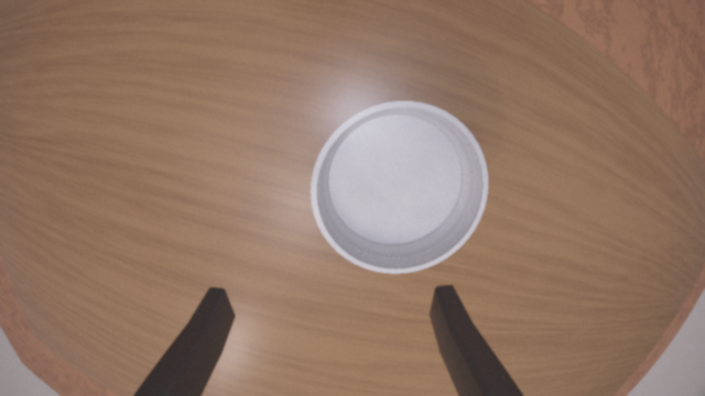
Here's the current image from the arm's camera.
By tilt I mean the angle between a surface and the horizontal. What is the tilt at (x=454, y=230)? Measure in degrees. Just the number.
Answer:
78
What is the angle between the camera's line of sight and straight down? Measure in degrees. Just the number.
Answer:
19
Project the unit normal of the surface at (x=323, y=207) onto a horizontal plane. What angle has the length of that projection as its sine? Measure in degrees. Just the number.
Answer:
79
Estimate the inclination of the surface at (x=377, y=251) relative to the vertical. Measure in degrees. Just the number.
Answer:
16
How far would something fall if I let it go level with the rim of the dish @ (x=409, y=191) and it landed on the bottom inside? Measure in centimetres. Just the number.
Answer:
3
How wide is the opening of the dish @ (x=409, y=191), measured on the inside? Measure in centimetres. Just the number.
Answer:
11
